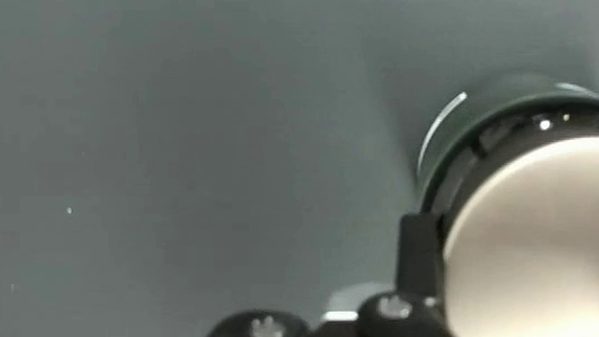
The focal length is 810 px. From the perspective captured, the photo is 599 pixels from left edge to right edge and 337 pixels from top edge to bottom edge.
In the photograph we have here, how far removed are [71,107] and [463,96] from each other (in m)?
0.127

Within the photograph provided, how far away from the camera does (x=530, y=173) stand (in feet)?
0.459

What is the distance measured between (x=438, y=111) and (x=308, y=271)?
0.069 m

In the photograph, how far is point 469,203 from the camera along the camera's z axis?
143mm

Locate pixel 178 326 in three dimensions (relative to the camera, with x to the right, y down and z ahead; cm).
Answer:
(-4.0, 5.4, 28.4)

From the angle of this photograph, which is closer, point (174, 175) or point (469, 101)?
point (469, 101)

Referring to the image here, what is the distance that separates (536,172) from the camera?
0.140 metres

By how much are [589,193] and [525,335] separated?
29 millimetres

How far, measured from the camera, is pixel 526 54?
245 millimetres

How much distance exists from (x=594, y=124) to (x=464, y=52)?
0.338 feet

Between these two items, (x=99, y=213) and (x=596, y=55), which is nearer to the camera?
(x=596, y=55)

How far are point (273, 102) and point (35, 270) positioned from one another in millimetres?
100

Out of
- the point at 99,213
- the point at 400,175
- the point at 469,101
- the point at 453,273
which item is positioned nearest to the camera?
the point at 453,273

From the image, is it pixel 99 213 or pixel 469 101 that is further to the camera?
pixel 99 213

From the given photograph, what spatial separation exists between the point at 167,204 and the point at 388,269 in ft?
0.250

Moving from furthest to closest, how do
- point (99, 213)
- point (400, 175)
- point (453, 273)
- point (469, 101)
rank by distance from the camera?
point (99, 213), point (400, 175), point (469, 101), point (453, 273)

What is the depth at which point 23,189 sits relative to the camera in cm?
28.7

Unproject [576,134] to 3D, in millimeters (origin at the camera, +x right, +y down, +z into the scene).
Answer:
(50, -6, 142)

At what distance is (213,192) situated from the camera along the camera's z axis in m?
0.273

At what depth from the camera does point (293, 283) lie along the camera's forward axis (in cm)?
27.3

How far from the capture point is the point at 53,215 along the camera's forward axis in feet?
0.939

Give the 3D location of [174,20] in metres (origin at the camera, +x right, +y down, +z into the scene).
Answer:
(-0.038, -0.047, 0.267)

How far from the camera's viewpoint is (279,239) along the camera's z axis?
271 millimetres
